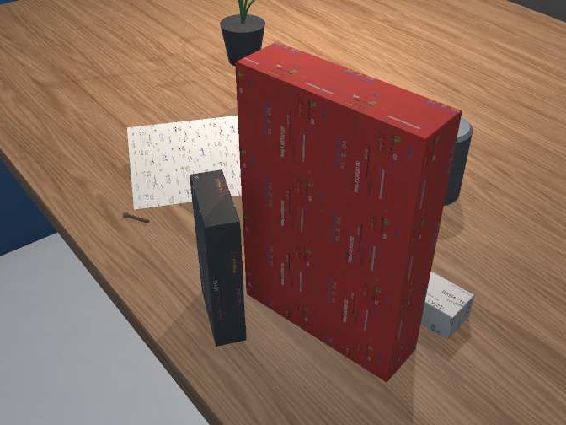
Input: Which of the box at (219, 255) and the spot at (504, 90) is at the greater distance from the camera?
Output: Looks like the spot at (504, 90).
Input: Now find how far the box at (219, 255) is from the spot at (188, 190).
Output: Roughly 30.7cm.
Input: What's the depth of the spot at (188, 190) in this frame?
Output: It's 91.8cm away.
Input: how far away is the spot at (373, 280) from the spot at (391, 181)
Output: My estimate is 11.4cm.
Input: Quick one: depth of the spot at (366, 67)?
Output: Maybe 121.1cm.
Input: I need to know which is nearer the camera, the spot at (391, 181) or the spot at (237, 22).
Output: Closer: the spot at (391, 181)
